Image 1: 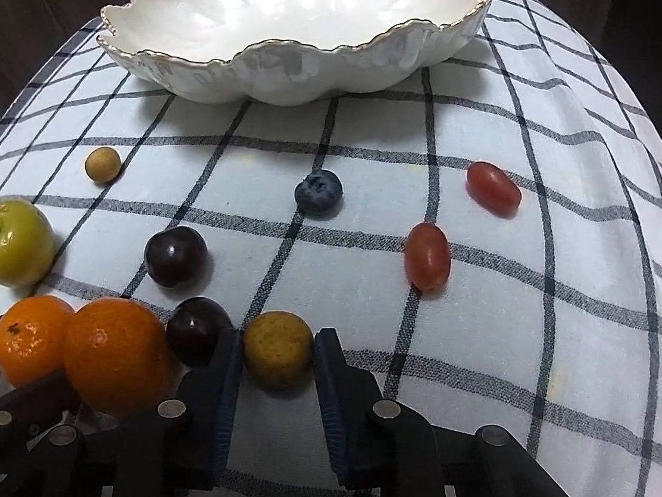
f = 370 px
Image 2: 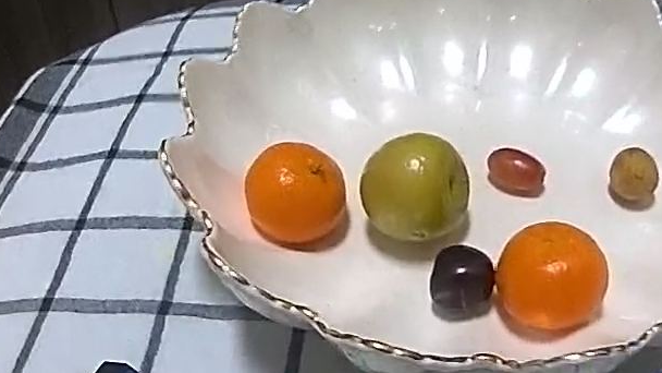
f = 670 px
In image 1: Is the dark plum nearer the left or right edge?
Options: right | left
left
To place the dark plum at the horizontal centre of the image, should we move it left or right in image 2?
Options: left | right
left
